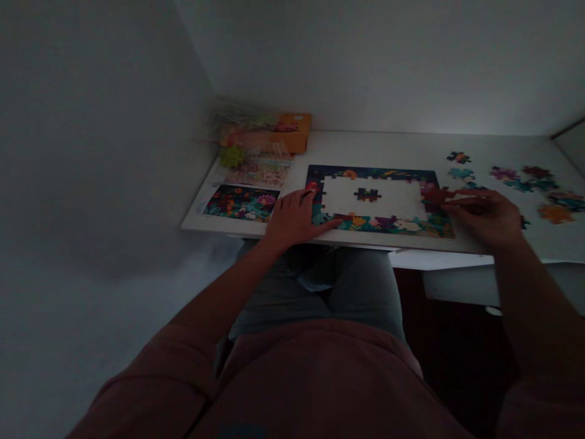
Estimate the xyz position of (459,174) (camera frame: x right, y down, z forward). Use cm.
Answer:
(40.0, -14.4, 45.3)

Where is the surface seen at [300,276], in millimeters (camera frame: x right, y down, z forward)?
(33, 315, 792)

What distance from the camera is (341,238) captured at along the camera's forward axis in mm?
385

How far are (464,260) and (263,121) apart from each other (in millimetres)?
723

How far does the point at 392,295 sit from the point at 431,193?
32.7cm

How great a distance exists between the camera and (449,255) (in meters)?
0.529

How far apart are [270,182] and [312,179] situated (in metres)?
0.103

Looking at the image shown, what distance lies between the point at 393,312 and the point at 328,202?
0.357m

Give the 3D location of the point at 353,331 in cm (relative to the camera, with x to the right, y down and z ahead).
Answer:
(11.7, 28.4, 36.8)

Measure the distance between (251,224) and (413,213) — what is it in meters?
0.351

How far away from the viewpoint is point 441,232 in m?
0.380

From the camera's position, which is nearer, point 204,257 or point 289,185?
point 289,185

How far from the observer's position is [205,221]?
0.417 m

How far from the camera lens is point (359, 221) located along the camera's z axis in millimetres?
400

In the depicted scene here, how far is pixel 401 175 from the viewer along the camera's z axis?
1.497 ft

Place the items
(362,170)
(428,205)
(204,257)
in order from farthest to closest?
1. (204,257)
2. (362,170)
3. (428,205)

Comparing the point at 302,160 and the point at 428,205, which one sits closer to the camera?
the point at 428,205

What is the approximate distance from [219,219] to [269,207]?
0.381ft

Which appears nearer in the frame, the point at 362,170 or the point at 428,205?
the point at 428,205

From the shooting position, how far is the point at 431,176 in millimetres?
453

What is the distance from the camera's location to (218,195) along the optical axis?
0.447 meters

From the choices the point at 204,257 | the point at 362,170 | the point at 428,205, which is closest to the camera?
the point at 428,205

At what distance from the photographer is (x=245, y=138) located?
0.468 meters
